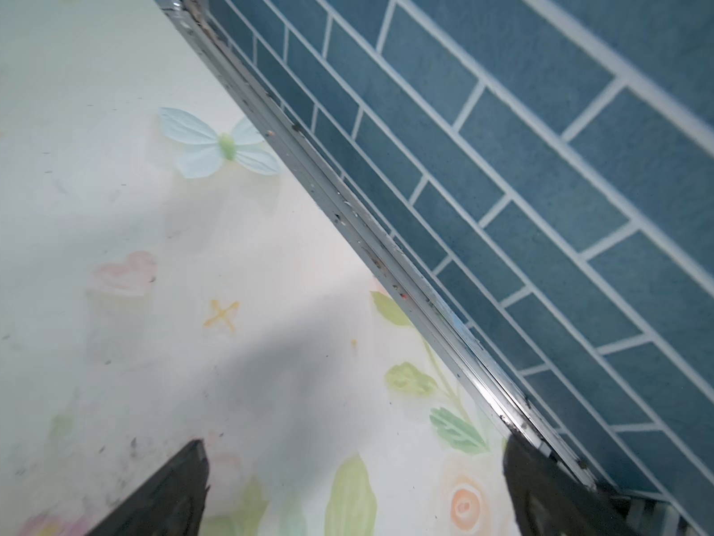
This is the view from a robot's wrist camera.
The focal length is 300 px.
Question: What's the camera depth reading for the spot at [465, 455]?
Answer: 22.1 centimetres.

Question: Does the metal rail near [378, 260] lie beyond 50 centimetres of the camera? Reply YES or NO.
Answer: NO.

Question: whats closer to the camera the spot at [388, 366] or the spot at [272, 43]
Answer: The spot at [388, 366].

